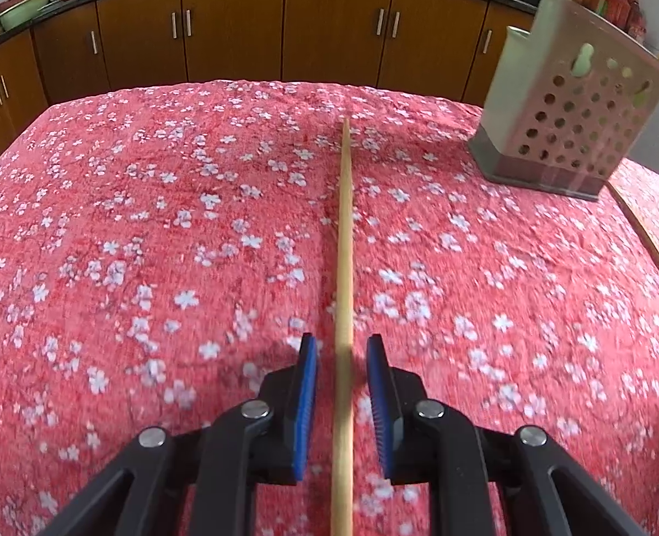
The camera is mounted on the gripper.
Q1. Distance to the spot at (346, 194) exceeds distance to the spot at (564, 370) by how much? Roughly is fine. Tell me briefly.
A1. Around 0.06 metres, I think.

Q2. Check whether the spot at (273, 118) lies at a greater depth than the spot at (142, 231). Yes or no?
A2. yes

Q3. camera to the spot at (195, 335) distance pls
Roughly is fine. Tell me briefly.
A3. Approximately 0.13 metres.

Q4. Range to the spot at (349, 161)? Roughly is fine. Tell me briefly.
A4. I'd say 0.21 metres.

